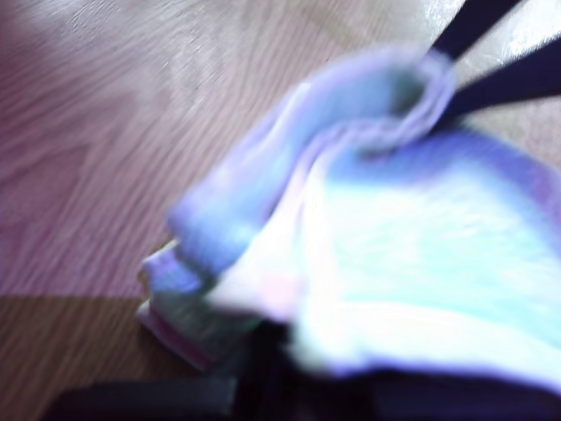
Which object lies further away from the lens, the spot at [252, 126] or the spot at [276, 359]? Given the spot at [252, 126] and the spot at [276, 359], the farther one from the lens is the spot at [252, 126].
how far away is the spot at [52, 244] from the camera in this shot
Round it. From the lens, the spot at [52, 244] is about 5 inches away.
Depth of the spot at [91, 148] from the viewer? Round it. The spot at [91, 148] is at a depth of 6 inches.
